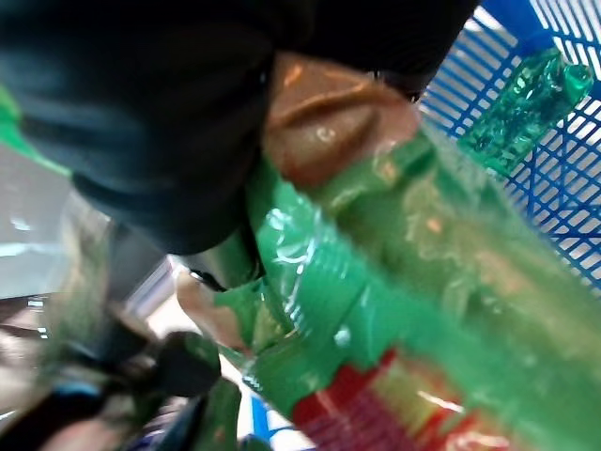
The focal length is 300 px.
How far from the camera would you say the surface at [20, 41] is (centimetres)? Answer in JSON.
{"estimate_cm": 3.7}
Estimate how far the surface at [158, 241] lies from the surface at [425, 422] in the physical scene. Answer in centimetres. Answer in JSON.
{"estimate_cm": 7.2}
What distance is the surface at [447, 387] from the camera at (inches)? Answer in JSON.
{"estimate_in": 2.5}
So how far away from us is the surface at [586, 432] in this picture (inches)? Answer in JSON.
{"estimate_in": 2.1}
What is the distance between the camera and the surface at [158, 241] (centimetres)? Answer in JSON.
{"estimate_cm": 7.0}
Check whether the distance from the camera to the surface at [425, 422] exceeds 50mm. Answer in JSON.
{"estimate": true}
